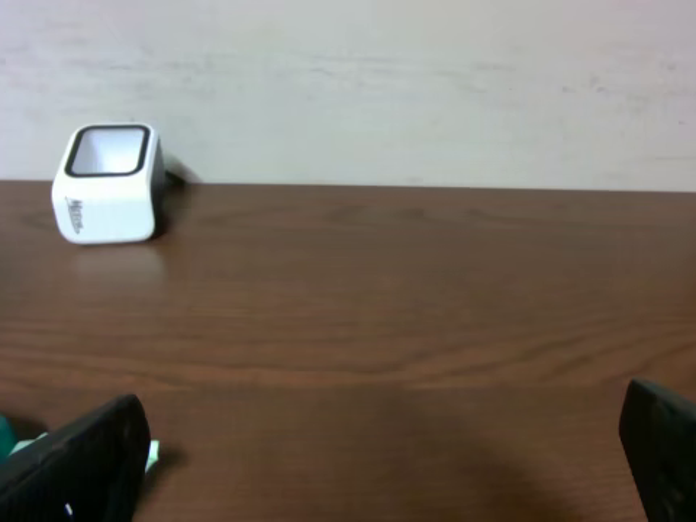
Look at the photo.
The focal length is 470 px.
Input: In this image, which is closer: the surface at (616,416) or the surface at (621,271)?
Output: The surface at (616,416)
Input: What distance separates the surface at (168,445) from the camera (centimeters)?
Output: Around 28.0 centimeters
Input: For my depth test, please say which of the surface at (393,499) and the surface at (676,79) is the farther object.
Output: The surface at (676,79)
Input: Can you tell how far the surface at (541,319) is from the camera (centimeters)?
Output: Around 38.1 centimeters
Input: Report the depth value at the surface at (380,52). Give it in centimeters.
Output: Around 52.9 centimeters
